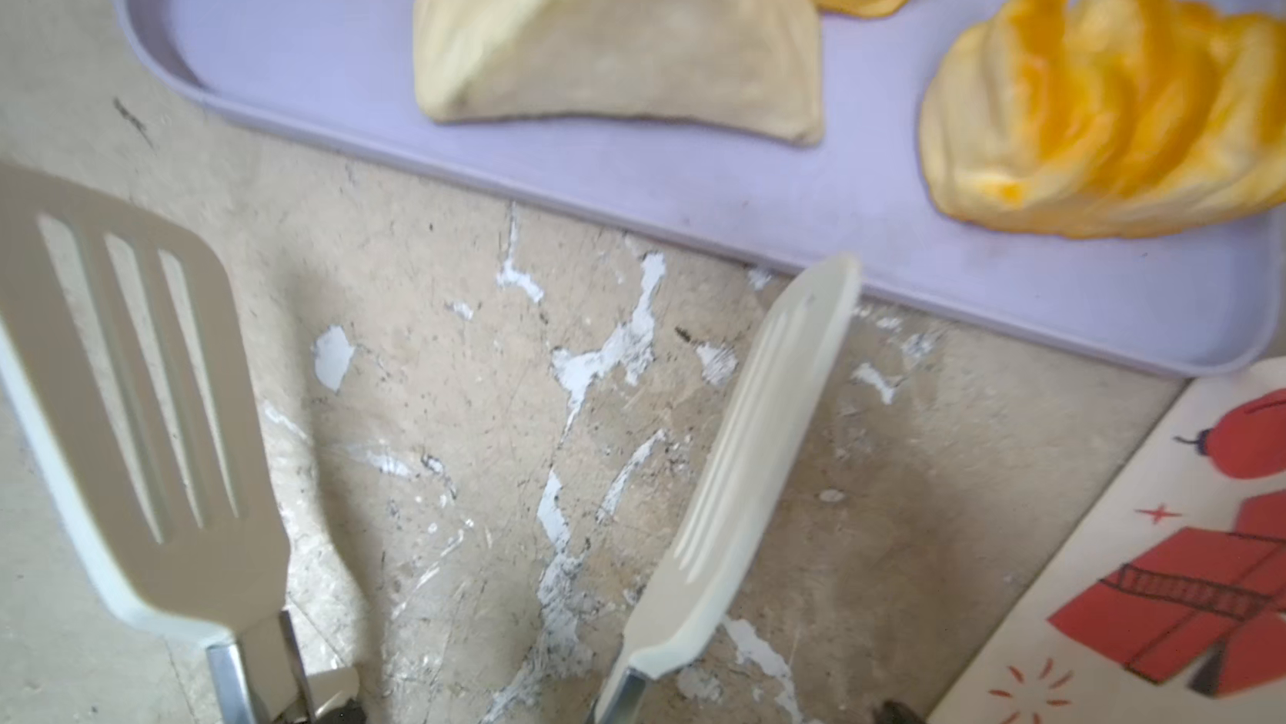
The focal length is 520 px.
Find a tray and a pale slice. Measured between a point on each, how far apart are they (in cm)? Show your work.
Tray: at (289, 53), depth ≈ 16.1 cm
Pale slice: at (705, 50), depth ≈ 14.8 cm
Gap across the image ≈ 12.7 cm
Depth gap = 16.1 - 14.8 = 1.3 cm
Total distance = √(gap across the image² + depth gap²) = √(12.7² + 1.3²) = 12.8 cm
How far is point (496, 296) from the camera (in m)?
0.162
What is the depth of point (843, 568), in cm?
16.5
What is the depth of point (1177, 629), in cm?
13.9
